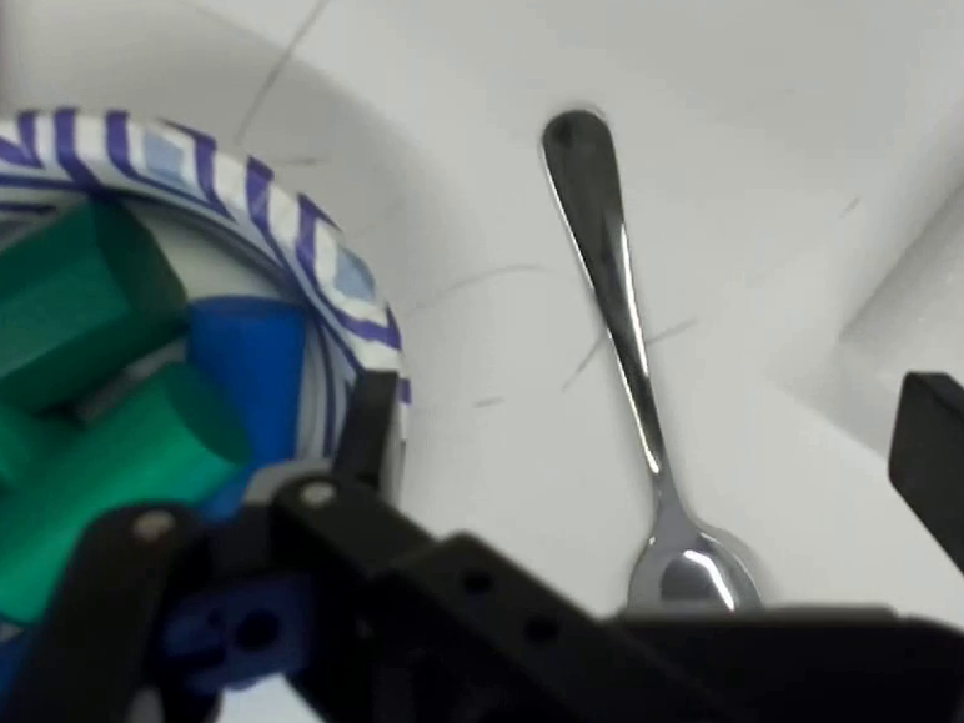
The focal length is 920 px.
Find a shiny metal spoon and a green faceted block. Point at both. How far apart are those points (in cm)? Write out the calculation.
Shiny metal spoon: pixel (691, 571), depth ≈ 26.1 cm
Green faceted block: pixel (69, 302), depth ≈ 21.1 cm
Offset in the image plane ≈ 17.3 cm
Depth offset = 26.1 - 21.1 = 5.0 cm
Total distance = √(offset in the image plane² + depth offset²) = √(17.3² + 5.0²) = 18.0 cm
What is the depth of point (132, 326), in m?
0.216
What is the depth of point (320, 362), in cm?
24.7
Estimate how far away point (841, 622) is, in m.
0.096
